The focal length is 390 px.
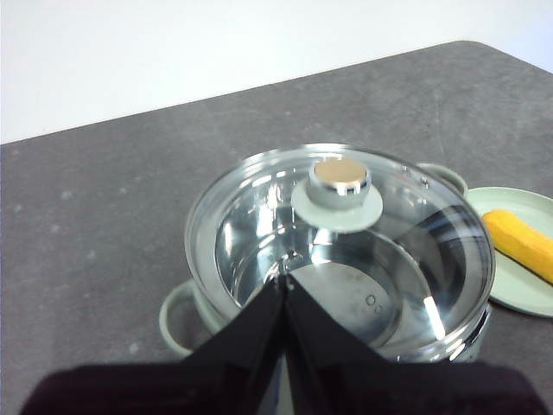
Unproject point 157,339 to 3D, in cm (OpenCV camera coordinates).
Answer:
(-12.8, 13.4, 40.3)

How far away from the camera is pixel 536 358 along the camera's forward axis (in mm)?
376

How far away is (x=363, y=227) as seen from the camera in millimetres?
275

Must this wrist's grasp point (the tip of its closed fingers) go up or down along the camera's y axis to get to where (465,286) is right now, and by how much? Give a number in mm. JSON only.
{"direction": "down", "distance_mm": 29}

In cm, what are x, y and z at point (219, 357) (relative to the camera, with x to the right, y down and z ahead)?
(-1.3, 3.0, 8.0)

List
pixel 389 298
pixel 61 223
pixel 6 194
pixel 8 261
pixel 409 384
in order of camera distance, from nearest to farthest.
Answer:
1. pixel 409 384
2. pixel 389 298
3. pixel 8 261
4. pixel 61 223
5. pixel 6 194

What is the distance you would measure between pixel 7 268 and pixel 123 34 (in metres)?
0.408

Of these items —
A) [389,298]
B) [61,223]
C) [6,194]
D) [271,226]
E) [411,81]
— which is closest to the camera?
[389,298]

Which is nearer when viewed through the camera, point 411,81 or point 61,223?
point 61,223

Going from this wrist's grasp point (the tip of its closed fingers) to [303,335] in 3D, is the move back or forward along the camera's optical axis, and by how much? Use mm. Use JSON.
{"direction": "back", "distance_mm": 43}

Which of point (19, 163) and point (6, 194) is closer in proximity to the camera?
point (6, 194)

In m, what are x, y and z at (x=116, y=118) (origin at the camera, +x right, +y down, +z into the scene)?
(-0.310, -0.168, 0.733)

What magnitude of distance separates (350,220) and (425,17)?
795 millimetres

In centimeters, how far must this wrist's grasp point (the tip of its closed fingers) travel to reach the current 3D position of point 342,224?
15.2

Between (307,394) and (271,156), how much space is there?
1.057 ft

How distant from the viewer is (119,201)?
56.1cm

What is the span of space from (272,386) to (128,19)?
69.2 cm

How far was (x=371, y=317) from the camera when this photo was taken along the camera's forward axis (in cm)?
34.3

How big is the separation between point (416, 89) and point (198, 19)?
430 mm

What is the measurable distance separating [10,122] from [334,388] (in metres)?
0.781

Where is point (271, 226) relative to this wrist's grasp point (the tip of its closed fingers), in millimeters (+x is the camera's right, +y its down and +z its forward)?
(-11, -8, 252)

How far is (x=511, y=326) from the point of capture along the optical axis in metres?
0.401

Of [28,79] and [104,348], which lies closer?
[104,348]

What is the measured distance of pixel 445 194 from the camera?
1.118ft

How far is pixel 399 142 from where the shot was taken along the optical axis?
0.644m

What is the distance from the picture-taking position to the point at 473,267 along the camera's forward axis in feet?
0.950

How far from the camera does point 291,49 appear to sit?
0.798 m
